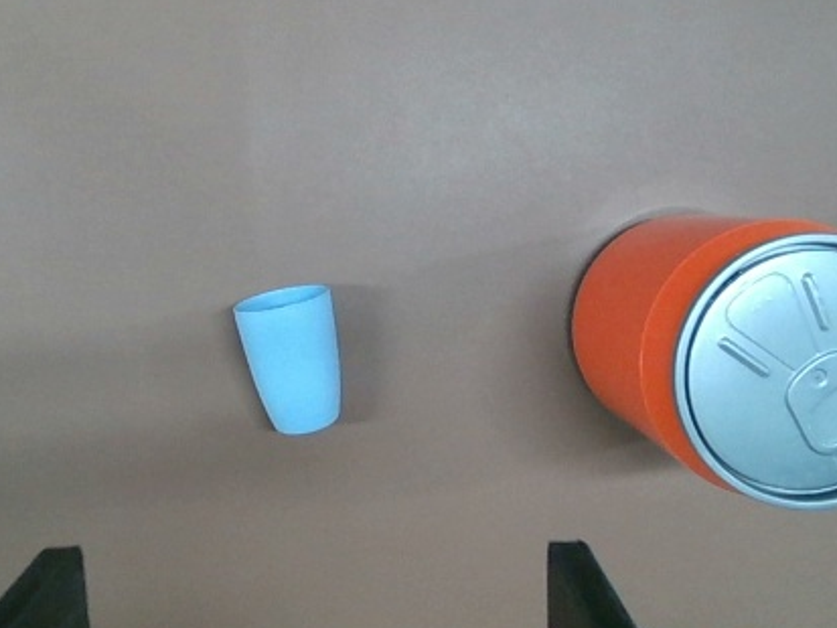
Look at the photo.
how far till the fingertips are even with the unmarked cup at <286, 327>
43.8 cm
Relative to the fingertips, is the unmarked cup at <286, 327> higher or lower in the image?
higher
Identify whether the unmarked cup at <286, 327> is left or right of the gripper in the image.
left
